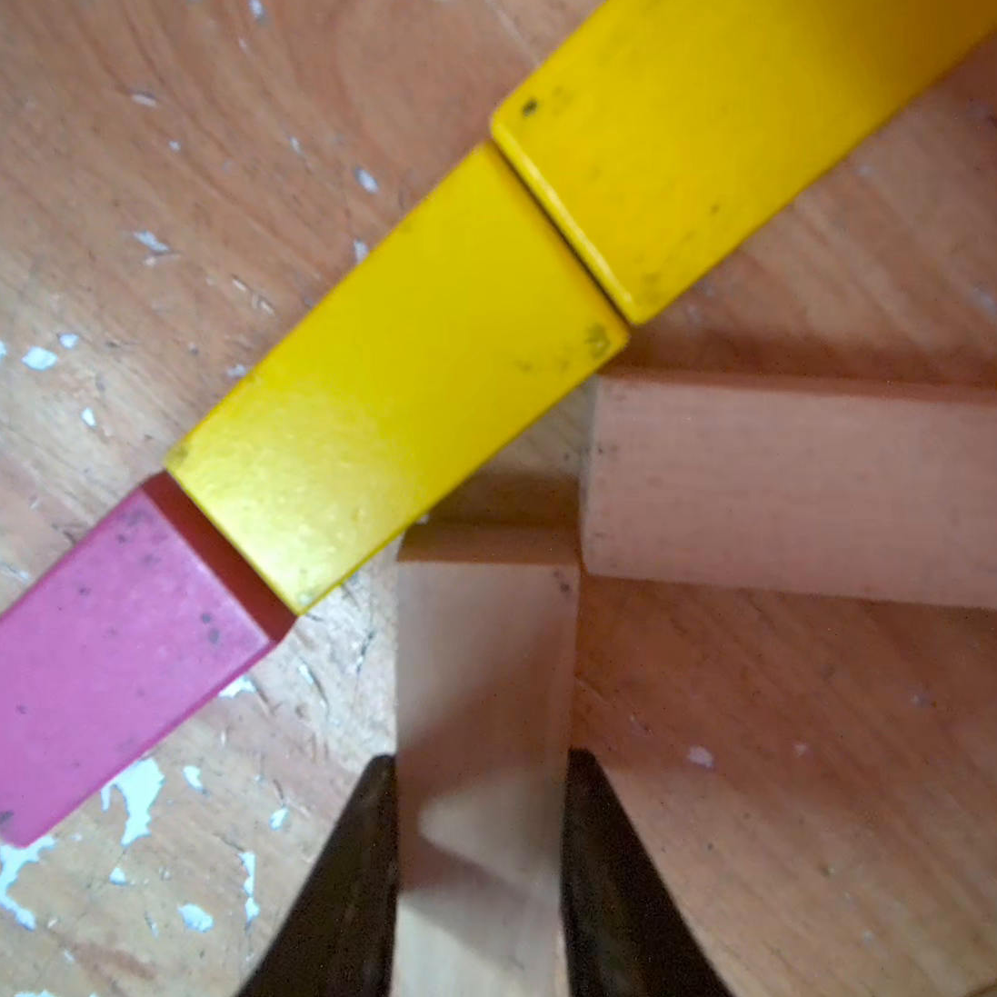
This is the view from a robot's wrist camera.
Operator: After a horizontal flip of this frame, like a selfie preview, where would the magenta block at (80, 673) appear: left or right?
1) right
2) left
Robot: 1
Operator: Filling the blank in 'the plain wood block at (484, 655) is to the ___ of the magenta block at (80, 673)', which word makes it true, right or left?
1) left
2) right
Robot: 2
